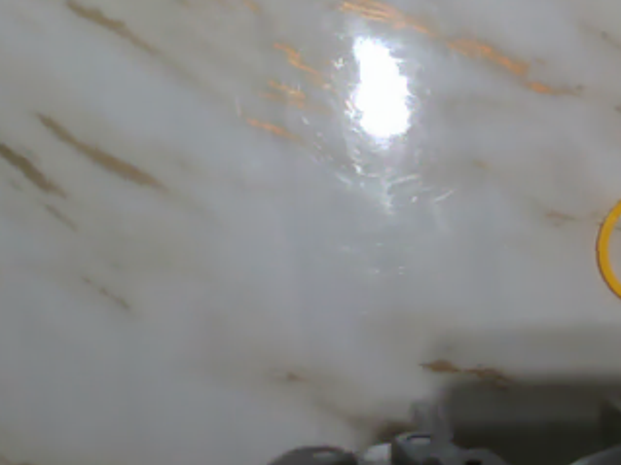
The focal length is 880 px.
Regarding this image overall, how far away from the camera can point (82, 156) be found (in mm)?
449

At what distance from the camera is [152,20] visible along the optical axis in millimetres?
444

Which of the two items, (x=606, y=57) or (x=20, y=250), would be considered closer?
(x=606, y=57)

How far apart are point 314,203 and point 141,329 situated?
10.7 cm

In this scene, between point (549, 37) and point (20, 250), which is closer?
point (549, 37)

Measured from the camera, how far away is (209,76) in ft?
1.446

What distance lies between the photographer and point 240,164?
0.440 metres

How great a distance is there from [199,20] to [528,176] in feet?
0.591

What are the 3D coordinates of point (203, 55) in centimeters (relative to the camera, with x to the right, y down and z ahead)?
(-5.3, -8.8, 44.1)

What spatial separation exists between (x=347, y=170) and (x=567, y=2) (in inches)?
5.32

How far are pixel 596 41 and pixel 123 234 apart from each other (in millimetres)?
252

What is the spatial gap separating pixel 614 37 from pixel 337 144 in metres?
0.145

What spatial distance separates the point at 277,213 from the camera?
43.8 cm

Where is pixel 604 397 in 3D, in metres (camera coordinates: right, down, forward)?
(0.143, 0.081, 0.423)

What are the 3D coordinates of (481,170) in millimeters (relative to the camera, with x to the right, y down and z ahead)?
(84, -31, 427)

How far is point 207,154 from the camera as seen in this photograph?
1.449 ft

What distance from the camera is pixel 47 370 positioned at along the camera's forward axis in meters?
0.451

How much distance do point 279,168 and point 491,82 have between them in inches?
4.44

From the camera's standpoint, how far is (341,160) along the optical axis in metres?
0.434

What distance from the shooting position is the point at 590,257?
422 millimetres
